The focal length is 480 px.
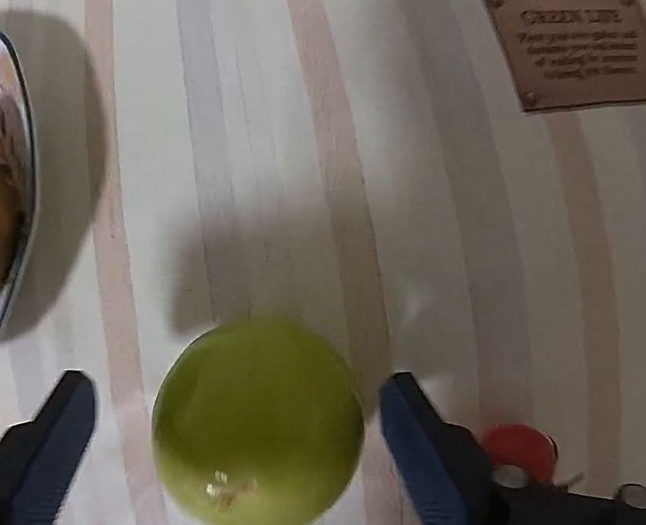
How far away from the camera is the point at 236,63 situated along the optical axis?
0.154 metres

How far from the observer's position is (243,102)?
0.153 m

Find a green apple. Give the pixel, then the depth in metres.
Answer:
[257,427], 0.092 metres

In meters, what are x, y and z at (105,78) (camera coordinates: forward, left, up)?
(0.158, 0.080, 0.070)

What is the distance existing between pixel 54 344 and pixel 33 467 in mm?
97

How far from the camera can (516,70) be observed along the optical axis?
5.77 inches

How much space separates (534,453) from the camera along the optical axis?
0.123 meters

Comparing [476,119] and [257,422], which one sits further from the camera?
[476,119]

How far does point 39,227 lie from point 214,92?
8.3 cm

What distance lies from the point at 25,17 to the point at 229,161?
0.126m

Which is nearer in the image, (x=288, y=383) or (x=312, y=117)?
(x=288, y=383)

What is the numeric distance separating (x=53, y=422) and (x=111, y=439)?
0.080 m

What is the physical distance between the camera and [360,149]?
0.490 ft

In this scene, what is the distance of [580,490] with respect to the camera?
137 mm

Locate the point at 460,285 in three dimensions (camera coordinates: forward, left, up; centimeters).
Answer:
(14.5, -4.3, -0.7)

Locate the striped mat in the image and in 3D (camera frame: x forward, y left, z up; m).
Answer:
(279, 37), at (0.153, 0.013, 0.078)

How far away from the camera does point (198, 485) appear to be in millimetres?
91

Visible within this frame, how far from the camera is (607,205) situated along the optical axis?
142mm
